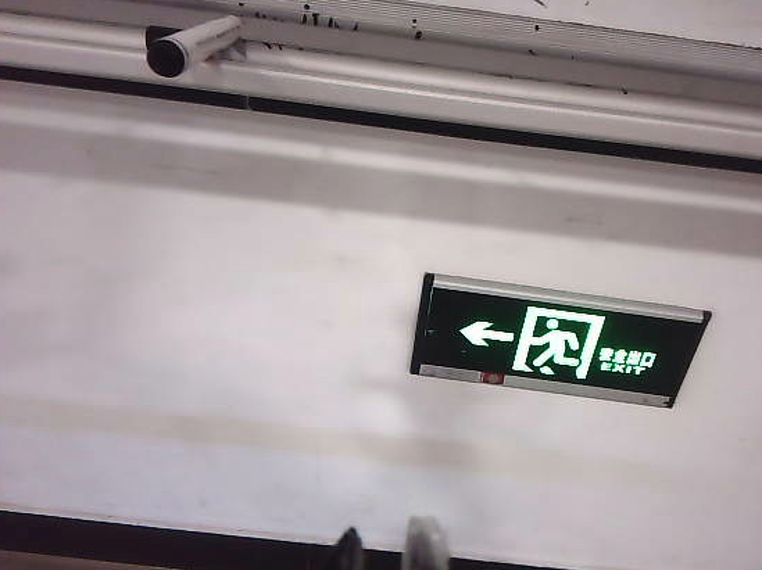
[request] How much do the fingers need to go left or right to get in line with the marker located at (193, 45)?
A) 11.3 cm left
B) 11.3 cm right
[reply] A)
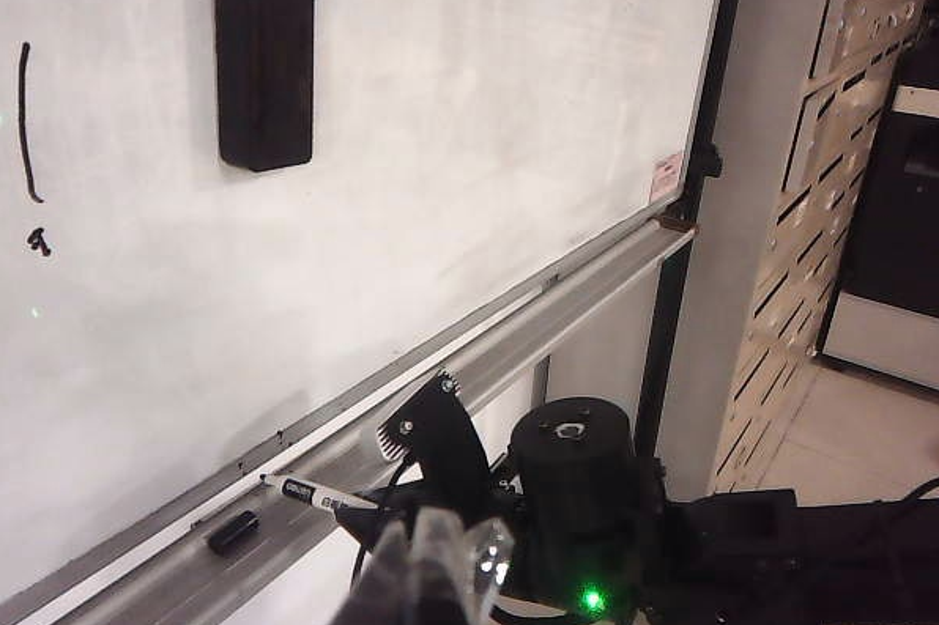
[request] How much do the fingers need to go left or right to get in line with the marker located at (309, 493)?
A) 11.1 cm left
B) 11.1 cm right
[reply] A)
